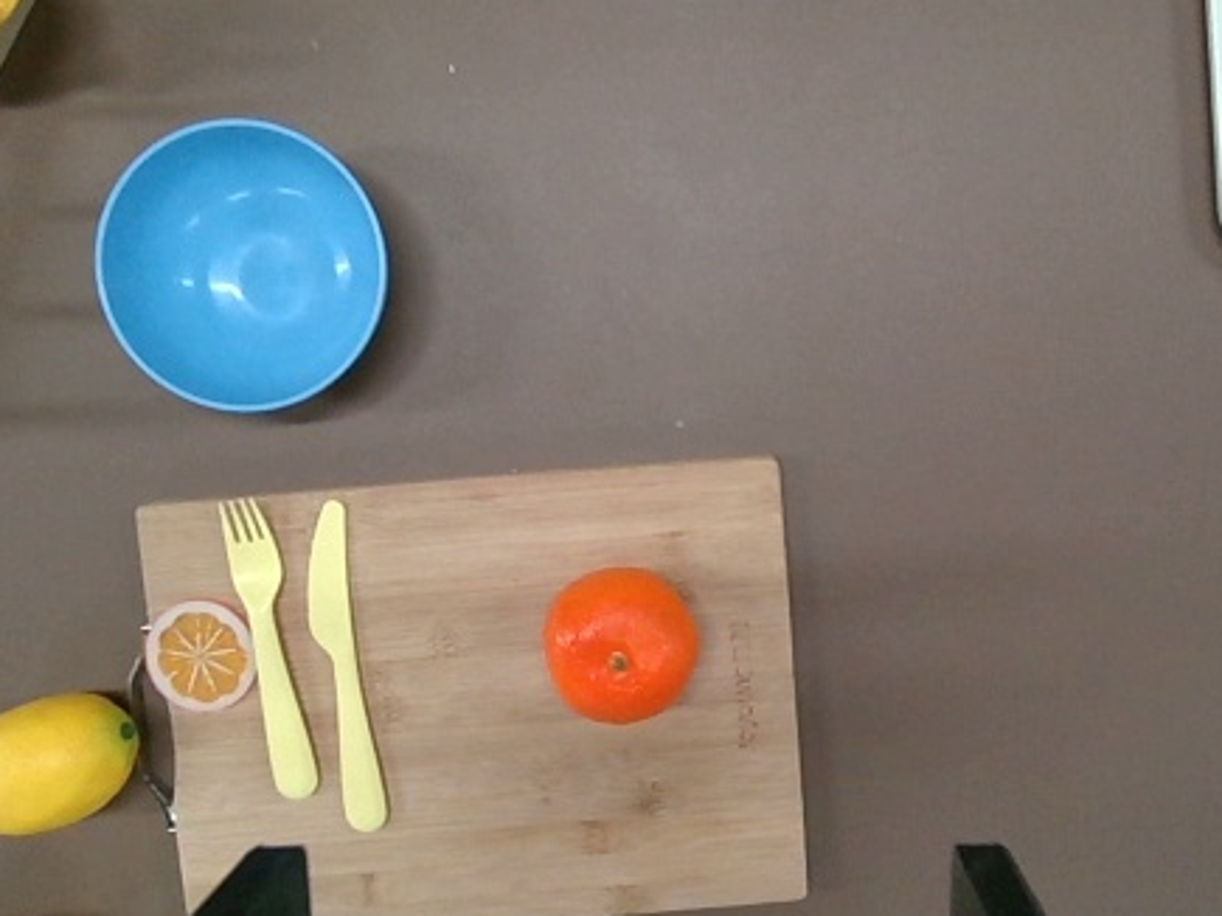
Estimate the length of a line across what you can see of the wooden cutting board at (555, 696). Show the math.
Actual size: about 33.7 cm
Opposite edges: (155, 727), (794, 678)
Size in the image = sqrt((794 - 155)^2 + (727 - 678)^2) = 641 px
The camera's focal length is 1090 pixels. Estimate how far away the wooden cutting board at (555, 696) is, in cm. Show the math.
Depth = focal length * actual size / size in the image = 1090 * 33.7 / 641 = 57.3 cm
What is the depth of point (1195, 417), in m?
0.57
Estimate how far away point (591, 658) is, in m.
0.51
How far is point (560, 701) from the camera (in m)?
0.57
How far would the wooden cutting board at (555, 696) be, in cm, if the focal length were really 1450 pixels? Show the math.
Depth = focal length * actual size / size in the image = 1450 * 33.7 / 641 = 76.2 cm
